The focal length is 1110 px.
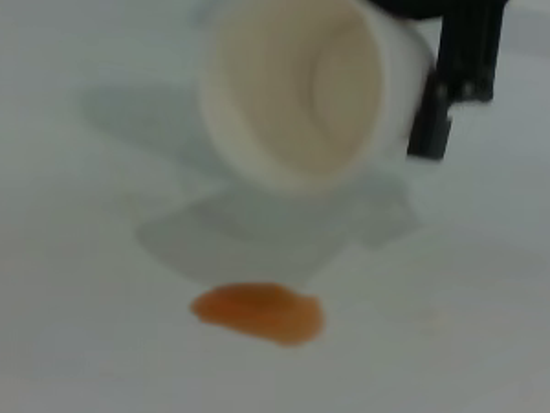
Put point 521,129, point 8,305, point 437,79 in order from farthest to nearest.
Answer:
1. point 521,129
2. point 437,79
3. point 8,305

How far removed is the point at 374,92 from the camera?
1.392 feet

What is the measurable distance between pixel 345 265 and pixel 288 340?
52 millimetres

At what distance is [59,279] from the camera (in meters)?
0.404

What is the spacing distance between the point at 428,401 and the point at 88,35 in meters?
0.303

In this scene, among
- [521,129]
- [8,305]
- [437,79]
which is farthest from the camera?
[521,129]

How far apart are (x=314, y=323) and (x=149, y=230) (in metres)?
0.082

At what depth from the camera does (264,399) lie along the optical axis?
36.2cm

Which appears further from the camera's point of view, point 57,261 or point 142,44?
point 142,44

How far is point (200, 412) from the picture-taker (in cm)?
35.4

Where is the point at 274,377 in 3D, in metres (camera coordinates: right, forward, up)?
(0.000, 0.371, -0.057)

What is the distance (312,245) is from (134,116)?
124 mm

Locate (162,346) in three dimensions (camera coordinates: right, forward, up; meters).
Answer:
(-0.038, 0.379, -0.048)

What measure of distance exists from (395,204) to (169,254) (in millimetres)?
103

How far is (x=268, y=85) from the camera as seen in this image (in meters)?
0.428

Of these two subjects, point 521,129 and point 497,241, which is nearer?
point 497,241

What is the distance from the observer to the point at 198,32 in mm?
601

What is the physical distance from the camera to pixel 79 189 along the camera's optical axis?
0.457m

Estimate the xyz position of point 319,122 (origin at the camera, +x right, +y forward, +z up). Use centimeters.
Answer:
(1.7, 43.2, 3.3)

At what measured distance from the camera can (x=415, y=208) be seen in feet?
1.536

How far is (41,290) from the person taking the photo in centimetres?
39.8

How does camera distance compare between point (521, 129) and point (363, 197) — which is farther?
point (521, 129)

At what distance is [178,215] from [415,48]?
113 millimetres
